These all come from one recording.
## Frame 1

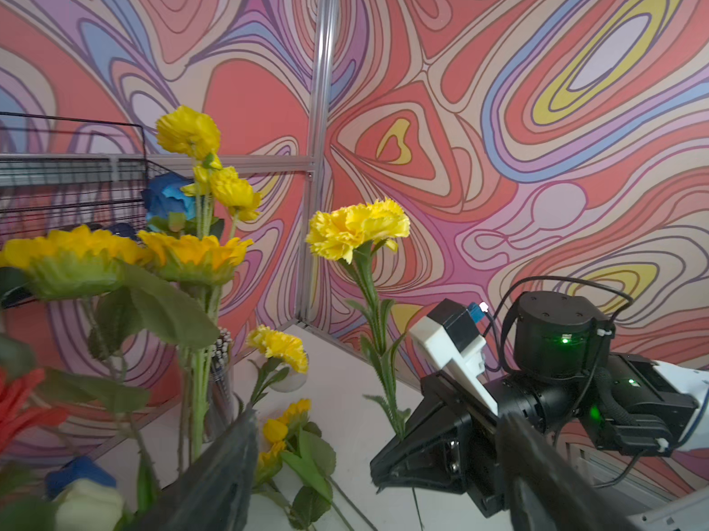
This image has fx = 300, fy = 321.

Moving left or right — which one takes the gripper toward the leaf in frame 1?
Left.

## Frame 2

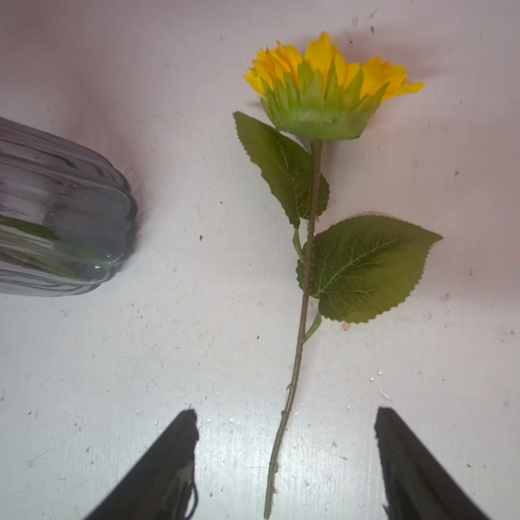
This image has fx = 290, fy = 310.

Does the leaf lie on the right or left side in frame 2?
Right.

